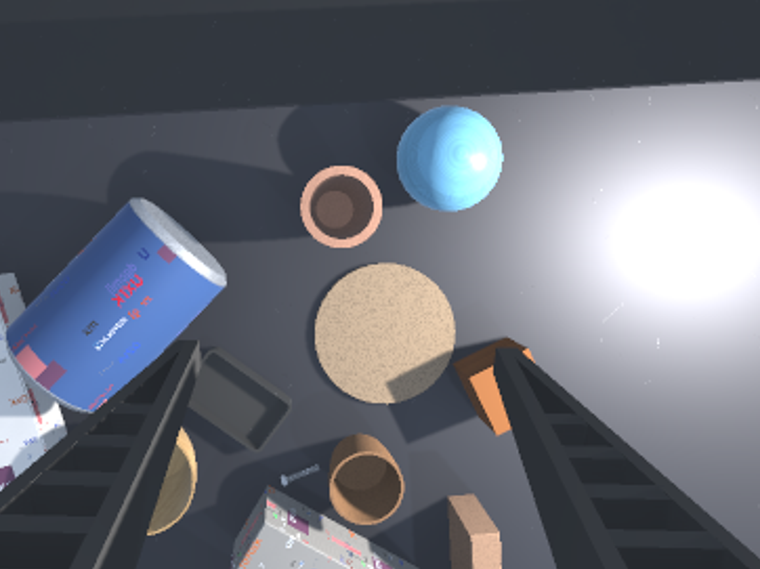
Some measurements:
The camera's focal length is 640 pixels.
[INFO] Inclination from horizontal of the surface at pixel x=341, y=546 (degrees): 90
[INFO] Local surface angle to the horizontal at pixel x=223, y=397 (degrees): 0
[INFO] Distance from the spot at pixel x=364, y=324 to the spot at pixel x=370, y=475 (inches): 4
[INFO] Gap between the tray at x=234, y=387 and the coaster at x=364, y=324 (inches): 1
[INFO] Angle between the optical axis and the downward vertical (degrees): 9
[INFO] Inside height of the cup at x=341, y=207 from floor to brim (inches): 2
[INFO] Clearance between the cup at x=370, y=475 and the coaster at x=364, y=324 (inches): 1
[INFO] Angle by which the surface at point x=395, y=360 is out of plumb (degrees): 90
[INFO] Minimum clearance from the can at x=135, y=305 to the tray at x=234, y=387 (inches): 1
